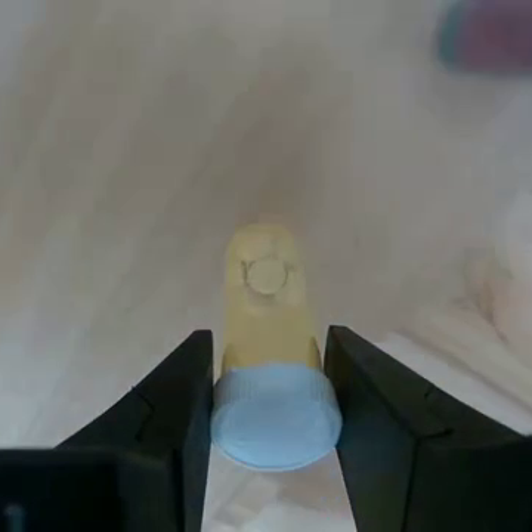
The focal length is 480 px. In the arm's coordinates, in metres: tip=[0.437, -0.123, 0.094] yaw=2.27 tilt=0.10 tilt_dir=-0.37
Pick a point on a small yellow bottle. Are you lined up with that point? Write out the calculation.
Small yellow bottle: pixel (275, 418)
Going straight down, the gripper lands at: (265, 347)
Gap right in the picture ≈ 0.002 m
Gap up in the picture ≈ -0.001 m
Picture right, in the arm's axes = (cos(yaw), sin(yaw)) = (cos(2.27), sin(2.27)) = (-0.644, 0.765)
Picture up, in the arm's axes = (-sin(yaw), cos(yaw)) = (-0.765, -0.644)
Move = gap right × picture right + gap up × picture up = 0.002 × (-0.644, 0.765) + (-0.001) × (-0.765, -0.644) = (-0.001, 0.002) m
Target = tip + move = (0.437, -0.123) + (-0.001, 0.002) = (0.436, -0.121) m
Length of the move = √((-0.001)² + 0.002²) = 0.002 m
Lined up (within 0.02 m)? 0.002 < 0.02, so yes
